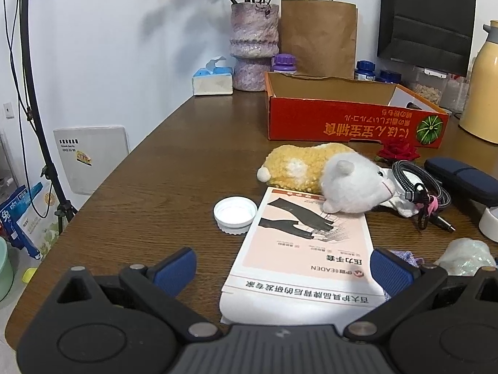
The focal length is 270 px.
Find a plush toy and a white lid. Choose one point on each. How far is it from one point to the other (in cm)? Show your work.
Plush toy: at (290, 167), depth ≈ 26.9 cm
White lid: at (233, 213), depth ≈ 25.2 cm
Offset in the image plane ≈ 6.9 cm
Depth offset = 26.9 - 25.2 = 1.7 cm
Distance = √(offset in the image plane² + depth offset²) = √(6.9² + 1.7²) = 7.1 cm
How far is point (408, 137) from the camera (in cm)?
44.5
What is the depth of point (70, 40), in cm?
67.8
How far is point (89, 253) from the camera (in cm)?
20.9
